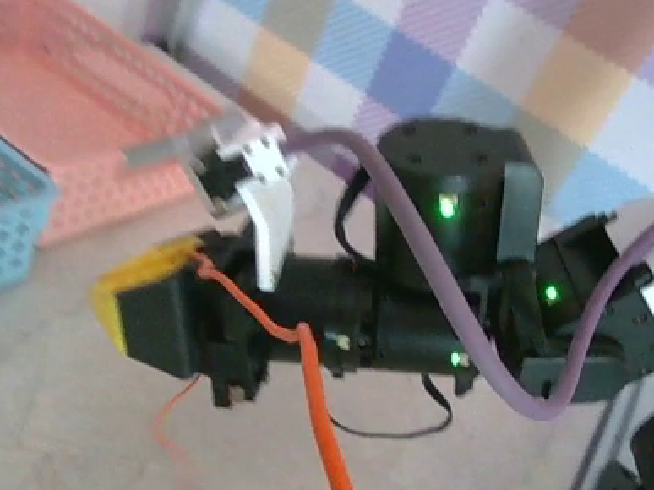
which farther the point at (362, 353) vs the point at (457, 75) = point at (457, 75)
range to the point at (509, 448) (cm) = 53.0
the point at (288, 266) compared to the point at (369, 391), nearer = point at (288, 266)
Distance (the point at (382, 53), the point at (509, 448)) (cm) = 49.0
